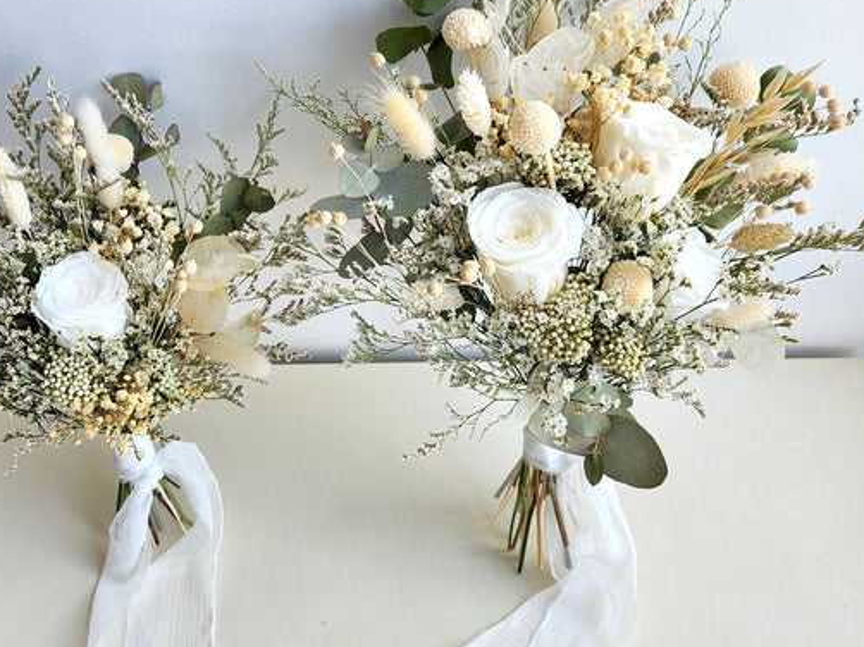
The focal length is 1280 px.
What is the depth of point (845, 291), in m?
0.948
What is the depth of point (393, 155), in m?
0.713
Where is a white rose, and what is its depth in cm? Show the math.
Pixel: (525, 238)
Edge pixels: (493, 186), (556, 291)
Size in the image = sqrt((556 - 493)^2 + (291 - 186)^2) = 122 px
Actual size: about 6.3 cm
Distance from the camera = focal length * actual size / size in the image = 1280 * 6.3 / 122 = 66.1 cm
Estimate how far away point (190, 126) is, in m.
0.820
